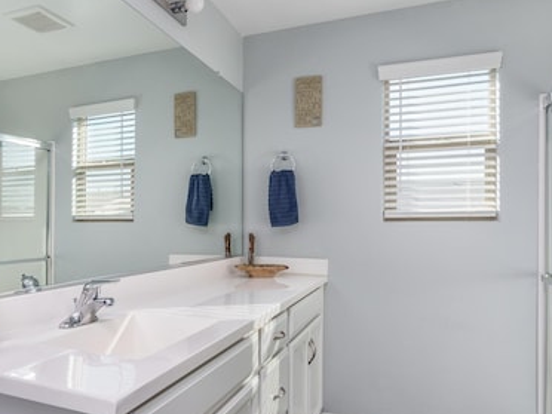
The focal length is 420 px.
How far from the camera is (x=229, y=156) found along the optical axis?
2.54 meters

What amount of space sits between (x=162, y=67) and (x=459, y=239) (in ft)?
5.77

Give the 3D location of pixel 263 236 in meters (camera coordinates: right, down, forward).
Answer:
(-0.09, 0.19, 2.66)

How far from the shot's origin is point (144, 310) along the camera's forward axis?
141 cm

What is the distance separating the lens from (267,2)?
2.40 meters

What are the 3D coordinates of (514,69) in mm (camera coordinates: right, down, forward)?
(1212, -704, 2348)

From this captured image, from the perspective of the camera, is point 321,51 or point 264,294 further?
point 321,51

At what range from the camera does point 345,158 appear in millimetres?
2550

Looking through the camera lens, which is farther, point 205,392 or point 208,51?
point 208,51

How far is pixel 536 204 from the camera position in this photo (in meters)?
2.29

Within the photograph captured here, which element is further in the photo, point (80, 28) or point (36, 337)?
point (80, 28)

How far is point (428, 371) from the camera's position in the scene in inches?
93.4

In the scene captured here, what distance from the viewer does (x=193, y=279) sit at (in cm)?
210

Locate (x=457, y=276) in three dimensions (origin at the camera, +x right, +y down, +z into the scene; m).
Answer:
(0.97, 0.38, 2.36)

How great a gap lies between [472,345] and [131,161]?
199 centimetres

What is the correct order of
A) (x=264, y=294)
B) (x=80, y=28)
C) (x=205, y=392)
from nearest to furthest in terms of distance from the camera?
(x=205, y=392), (x=80, y=28), (x=264, y=294)

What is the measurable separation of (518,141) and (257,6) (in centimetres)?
157

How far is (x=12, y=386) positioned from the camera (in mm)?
762

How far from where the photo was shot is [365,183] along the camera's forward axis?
2507 mm

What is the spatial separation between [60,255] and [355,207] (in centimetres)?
168

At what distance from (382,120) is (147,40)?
1.37 metres

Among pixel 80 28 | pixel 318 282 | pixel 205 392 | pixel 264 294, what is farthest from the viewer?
pixel 318 282

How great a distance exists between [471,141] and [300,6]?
3.91 ft
